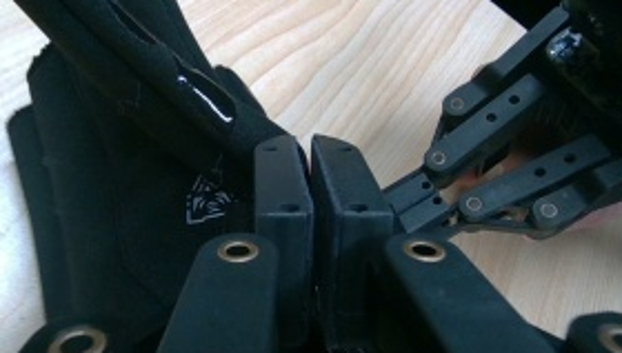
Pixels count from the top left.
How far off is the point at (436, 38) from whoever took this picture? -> 12.9 inches from the camera.
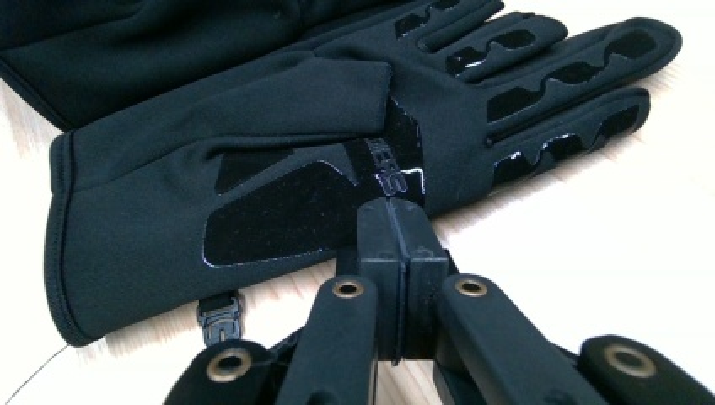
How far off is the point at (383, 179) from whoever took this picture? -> 4.4 inches from the camera.
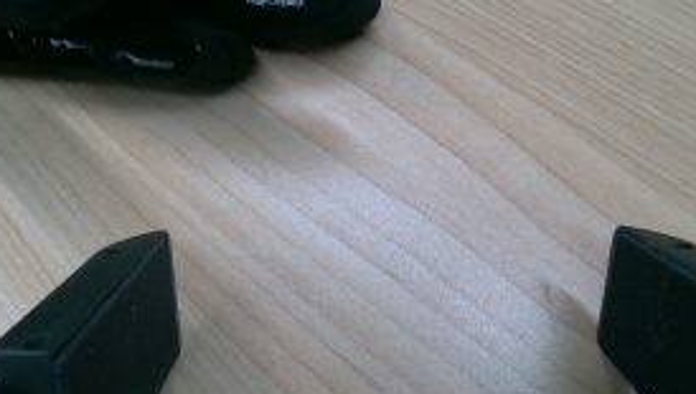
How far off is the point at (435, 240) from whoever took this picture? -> 4.4 inches from the camera.
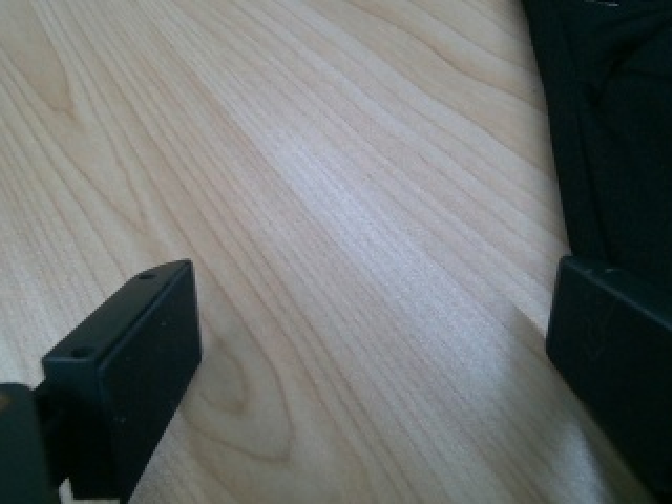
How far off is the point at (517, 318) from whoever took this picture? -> 4.2 inches from the camera.
